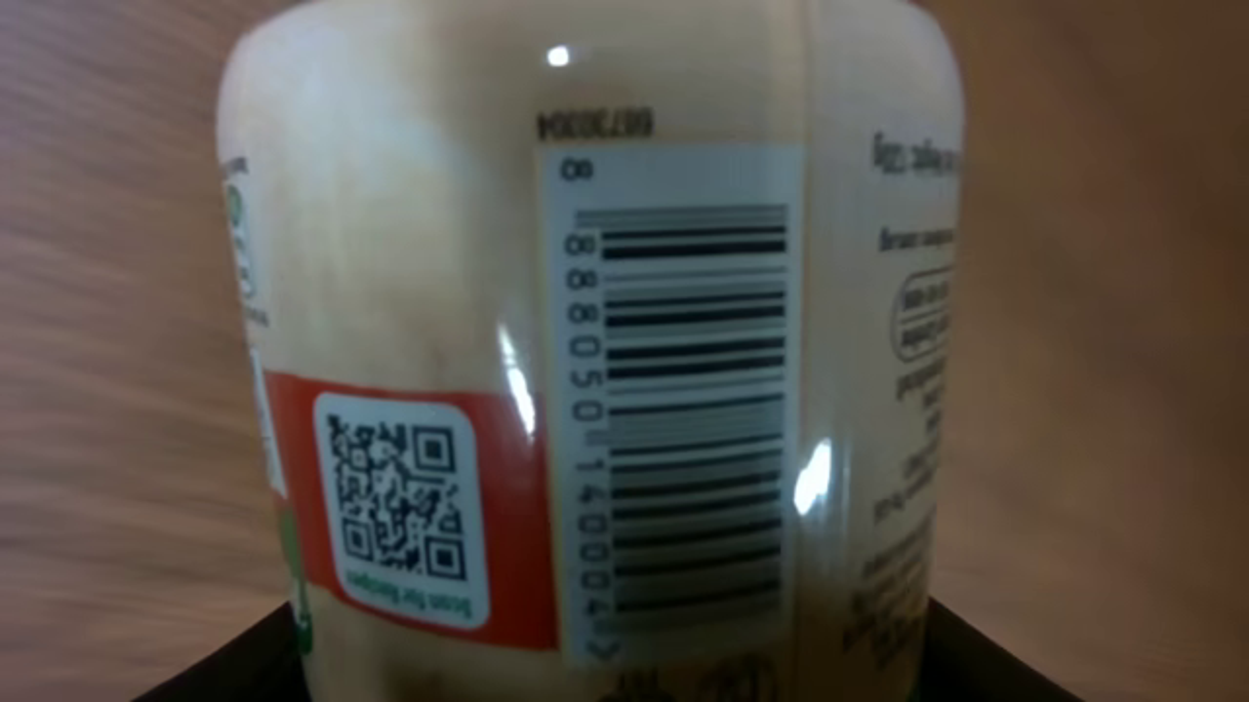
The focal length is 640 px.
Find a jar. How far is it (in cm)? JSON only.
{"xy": [592, 207], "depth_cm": 4.7}
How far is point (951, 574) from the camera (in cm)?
18.3
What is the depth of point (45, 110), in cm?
8.4
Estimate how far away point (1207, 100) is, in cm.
18.2
